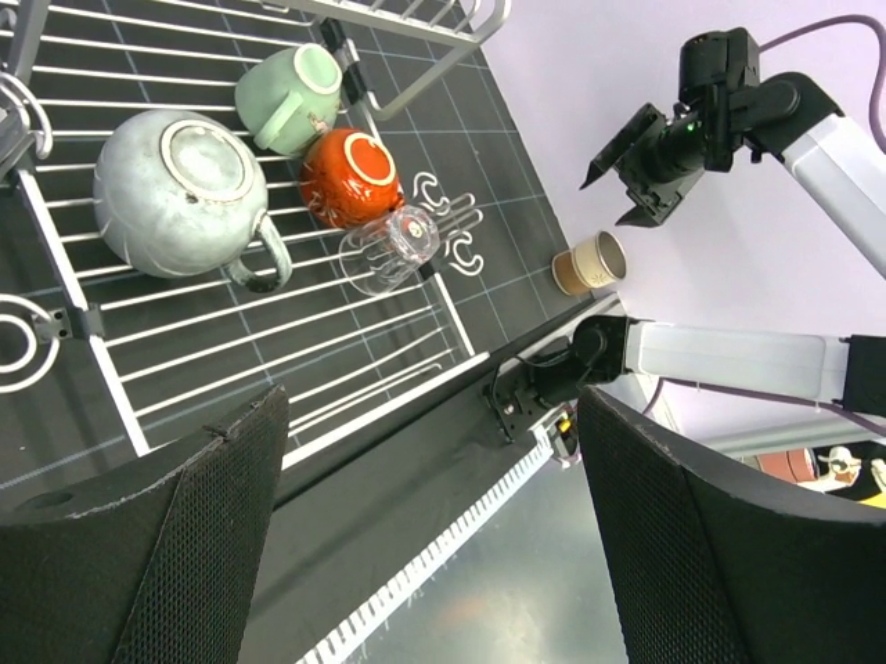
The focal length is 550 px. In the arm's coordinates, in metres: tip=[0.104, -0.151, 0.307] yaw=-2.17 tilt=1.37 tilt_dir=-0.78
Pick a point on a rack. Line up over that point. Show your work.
Rack: pixel (208, 346)
Where the gripper would land: (132, 506)
Error right in the picture ≈ 0.028 m
Error up in the picture ≈ 0.120 m
Picture right, in the arm's axes = (cos(yaw), sin(yaw)) = (cos(-2.17), sin(-2.17)) = (-0.564, -0.826)
Picture up, in the arm's axes = (-sin(yaw), cos(yaw)) = (0.826, -0.564)
Move = error right * picture right + error up * picture up = 0.028 * (-0.564, -0.826) + 0.120 * (0.826, -0.564) = (0.083, -0.091) m
Goal = tip + move = (0.104, -0.151) + (0.083, -0.091) = (0.187, -0.242) m
Distance to move = sqrt(0.083^2 + (-0.091)^2) = 0.123 m
Lined up before the move (within 0.02 m)? 0.123 >= 0.02, so no
